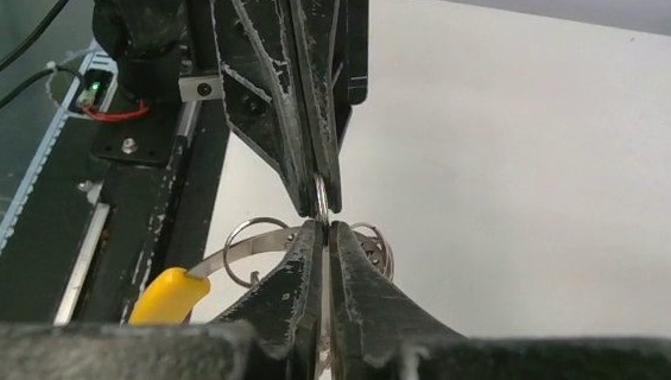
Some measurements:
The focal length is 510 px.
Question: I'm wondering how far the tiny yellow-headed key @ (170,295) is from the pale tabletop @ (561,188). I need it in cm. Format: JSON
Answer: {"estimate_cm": 47.5}

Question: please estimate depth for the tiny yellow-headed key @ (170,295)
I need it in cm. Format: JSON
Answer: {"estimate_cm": 15.6}

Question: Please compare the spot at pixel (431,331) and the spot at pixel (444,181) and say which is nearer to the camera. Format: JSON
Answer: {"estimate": "spot at pixel (431,331)"}

